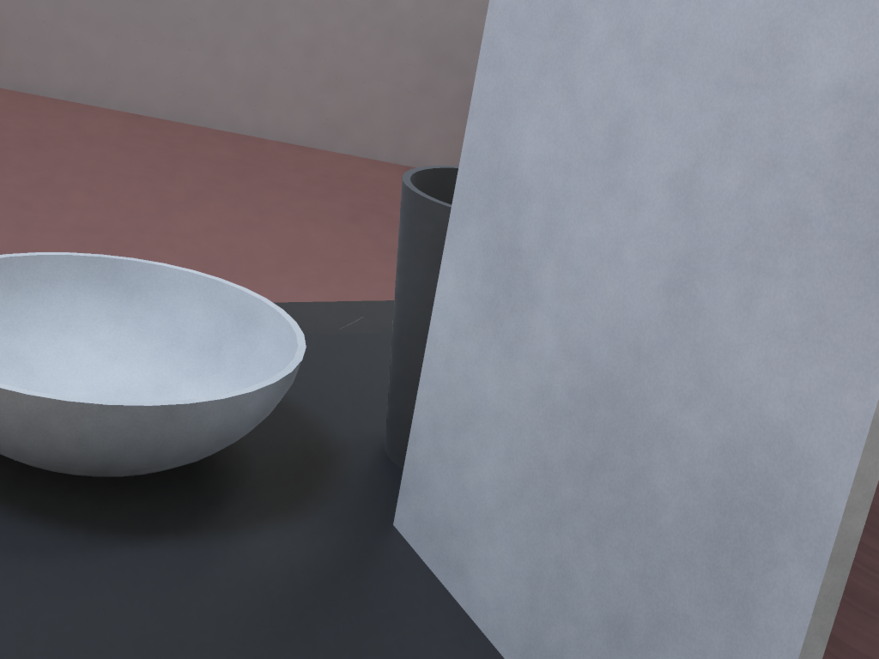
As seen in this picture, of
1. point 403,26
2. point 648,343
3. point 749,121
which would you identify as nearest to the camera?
point 749,121

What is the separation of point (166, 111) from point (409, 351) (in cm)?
353.8

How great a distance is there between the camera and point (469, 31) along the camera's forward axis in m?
3.758

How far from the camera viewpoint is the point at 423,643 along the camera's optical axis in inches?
16.40

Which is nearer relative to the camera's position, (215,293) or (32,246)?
(215,293)

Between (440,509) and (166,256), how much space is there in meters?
2.416

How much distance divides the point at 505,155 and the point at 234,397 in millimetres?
121

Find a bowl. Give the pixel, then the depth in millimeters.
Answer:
(133, 357), 552 millimeters

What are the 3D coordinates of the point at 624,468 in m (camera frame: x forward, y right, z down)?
(0.361, 0.049, 0.037)

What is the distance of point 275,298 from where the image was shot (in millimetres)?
2672

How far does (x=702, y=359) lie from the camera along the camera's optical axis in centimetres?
33.3

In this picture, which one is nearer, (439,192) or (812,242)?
(812,242)

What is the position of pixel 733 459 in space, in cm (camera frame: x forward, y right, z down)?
(32.3, 6.9, 3.1)

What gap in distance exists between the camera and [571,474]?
0.384 metres

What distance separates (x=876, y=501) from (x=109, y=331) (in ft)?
1.014

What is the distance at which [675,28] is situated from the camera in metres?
0.341

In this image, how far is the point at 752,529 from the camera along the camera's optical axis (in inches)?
12.49

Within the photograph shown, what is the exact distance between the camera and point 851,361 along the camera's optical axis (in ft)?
0.950
